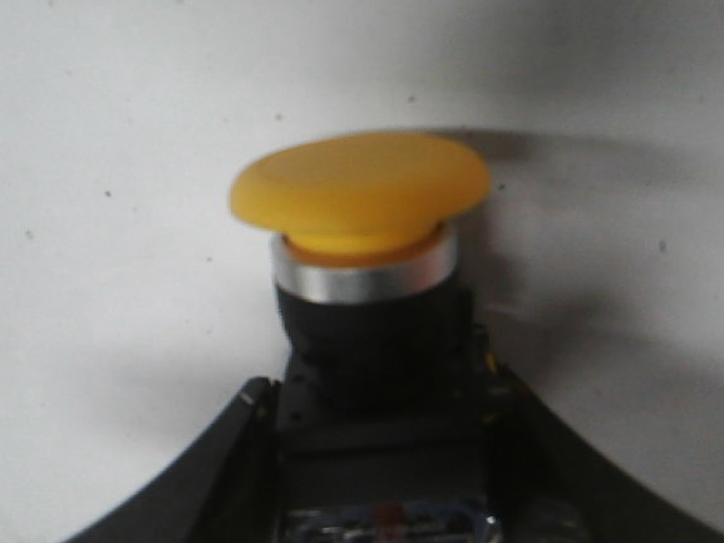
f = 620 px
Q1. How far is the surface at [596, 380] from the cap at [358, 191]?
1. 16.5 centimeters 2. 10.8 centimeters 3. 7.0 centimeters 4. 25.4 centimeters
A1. 3

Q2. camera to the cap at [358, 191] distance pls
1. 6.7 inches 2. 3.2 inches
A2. 2

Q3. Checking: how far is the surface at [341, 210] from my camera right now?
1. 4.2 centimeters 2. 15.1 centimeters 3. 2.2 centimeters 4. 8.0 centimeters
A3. 4

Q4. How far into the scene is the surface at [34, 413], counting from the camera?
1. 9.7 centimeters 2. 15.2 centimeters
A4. 2

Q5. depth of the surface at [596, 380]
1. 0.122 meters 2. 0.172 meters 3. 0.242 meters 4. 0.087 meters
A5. 1

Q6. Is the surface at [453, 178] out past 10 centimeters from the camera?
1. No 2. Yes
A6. 1

